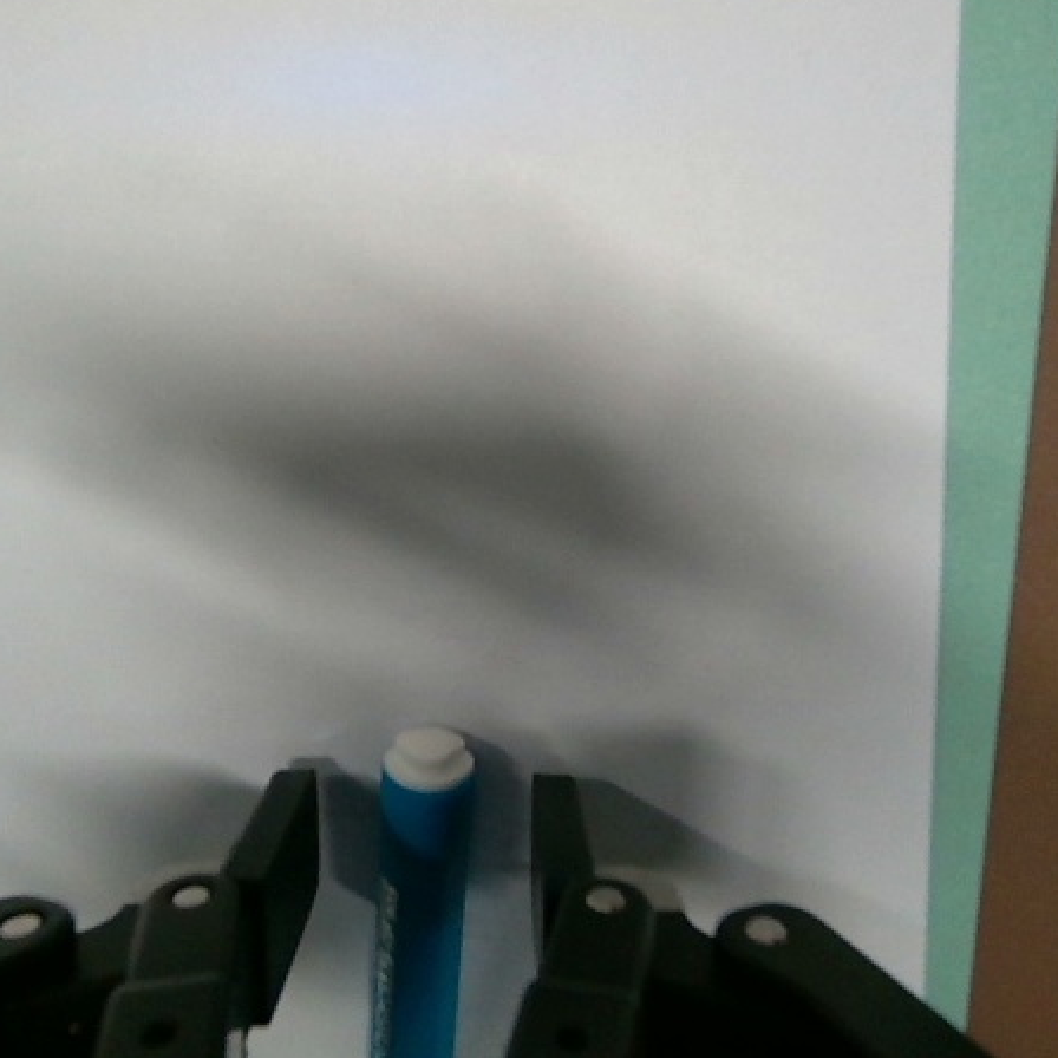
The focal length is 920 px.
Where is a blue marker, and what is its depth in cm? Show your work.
Location: (423, 872)
Edges: (378, 893), (463, 895)
Span in pixels = sqrt((463 - 378)^2 + (895 - 893)^2) = 85 px
Real span ≈ 1.5 cm
Depth = focal length * real span / span in pixels = 920 * 1.5 / 85 = 16.2 cm
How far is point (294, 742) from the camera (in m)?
0.162
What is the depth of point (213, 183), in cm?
14.4
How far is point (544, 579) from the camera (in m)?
0.155
